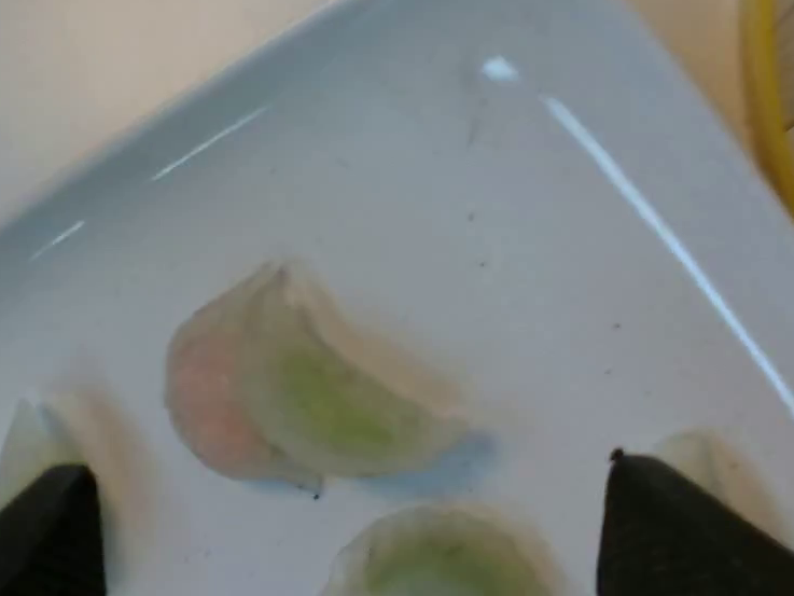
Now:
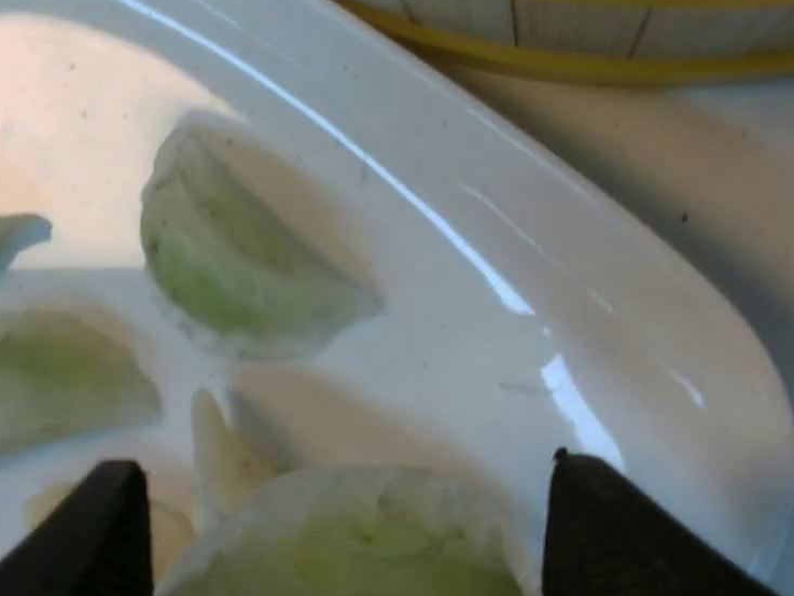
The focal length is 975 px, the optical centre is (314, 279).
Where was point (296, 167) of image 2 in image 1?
[784, 517]
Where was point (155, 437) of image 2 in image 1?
out of view
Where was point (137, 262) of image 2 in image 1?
[594, 524]
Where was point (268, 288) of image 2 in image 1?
out of view
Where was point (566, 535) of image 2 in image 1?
on the gripper
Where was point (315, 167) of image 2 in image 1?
out of view
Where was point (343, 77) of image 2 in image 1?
out of view
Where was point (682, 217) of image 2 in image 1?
out of view
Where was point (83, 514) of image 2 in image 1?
on the gripper
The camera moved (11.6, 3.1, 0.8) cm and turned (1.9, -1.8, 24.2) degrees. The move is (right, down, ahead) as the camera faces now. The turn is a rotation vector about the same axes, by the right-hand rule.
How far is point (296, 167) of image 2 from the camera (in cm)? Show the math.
In image 1: (784, 517)
Lens distortion: small
Without the rotation = (784, 517) rotated by (-1.9, 1.8, -24.2) degrees = (889, 329)
Shift in x = 889 - 296 = 593 px
Pixels from centre = 889 - 314 = 575 px
Depth = (focal length * move right - pixels from centre * move ahead) / shift = (975 * 11.6 - 575 * 0.8) / 593 = (11310 - 460) / 593 = 10850 / 593 = 18.3 cm
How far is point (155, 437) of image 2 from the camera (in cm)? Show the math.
In image 1: out of view, so can't triangulate
Depth by eye: about 19.1 cm
